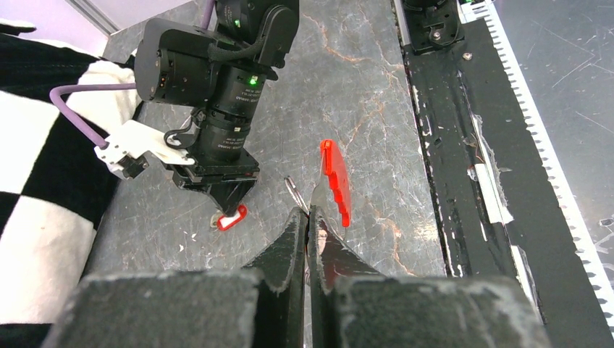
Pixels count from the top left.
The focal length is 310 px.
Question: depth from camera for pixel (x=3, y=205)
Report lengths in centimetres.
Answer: 38.6 centimetres

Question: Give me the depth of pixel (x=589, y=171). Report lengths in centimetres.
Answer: 31.3 centimetres

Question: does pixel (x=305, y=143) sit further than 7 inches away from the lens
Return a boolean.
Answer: true

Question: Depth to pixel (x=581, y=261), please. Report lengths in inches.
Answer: 11.2 inches

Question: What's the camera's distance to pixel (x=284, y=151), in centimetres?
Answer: 46.0 centimetres

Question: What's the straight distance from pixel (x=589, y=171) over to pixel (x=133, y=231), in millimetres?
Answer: 604 millimetres

